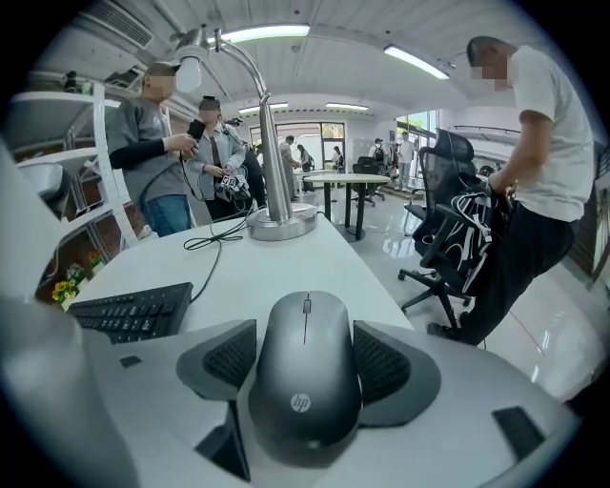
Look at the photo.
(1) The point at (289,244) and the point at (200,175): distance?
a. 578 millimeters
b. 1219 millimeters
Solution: b
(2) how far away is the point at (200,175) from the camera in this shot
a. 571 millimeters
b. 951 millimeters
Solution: b
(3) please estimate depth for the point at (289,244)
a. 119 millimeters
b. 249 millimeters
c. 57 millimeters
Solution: b
